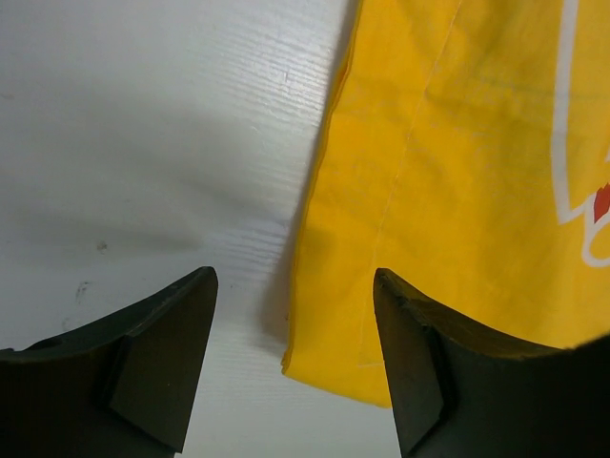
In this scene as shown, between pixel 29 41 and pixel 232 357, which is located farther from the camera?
pixel 232 357

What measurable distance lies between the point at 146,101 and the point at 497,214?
0.566ft

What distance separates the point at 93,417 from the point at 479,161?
0.18 m

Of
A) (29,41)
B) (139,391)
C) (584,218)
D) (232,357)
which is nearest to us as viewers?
(139,391)

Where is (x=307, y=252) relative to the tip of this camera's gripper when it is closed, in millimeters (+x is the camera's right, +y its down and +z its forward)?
(6, -8, 22)

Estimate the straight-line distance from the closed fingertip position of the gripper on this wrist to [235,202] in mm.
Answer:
38

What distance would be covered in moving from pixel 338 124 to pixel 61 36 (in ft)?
0.32

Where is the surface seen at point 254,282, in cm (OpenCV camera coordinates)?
(-2.4, 2.2, 17.0)

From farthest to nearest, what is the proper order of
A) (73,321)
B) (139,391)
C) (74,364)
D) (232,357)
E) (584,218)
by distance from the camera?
(584,218)
(232,357)
(73,321)
(139,391)
(74,364)

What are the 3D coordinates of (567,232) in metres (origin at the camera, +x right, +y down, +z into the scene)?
(0.152, -0.001, 0.216)

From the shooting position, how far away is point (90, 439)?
0.07 m

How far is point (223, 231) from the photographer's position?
15.6 cm

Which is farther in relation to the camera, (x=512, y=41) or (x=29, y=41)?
(x=512, y=41)

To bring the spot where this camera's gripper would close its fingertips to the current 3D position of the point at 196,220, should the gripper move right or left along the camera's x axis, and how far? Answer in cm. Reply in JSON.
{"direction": "left", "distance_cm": 3.9}

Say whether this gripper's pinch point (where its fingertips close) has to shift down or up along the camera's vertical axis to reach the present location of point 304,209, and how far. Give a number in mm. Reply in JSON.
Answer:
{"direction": "up", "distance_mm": 27}

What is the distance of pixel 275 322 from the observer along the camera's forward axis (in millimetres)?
183

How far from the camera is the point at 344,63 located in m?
0.14

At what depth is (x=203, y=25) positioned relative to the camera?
0.410 ft

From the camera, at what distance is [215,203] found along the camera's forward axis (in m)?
0.15

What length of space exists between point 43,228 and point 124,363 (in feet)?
0.29

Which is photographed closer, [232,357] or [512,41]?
[512,41]

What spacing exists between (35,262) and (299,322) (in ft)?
0.37

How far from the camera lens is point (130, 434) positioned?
0.08m

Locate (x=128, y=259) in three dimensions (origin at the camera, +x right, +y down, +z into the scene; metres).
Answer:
(-0.072, 0.010, 0.149)

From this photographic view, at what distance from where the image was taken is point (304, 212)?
0.16 metres

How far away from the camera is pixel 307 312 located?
0.605 feet

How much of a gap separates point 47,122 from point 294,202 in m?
0.09
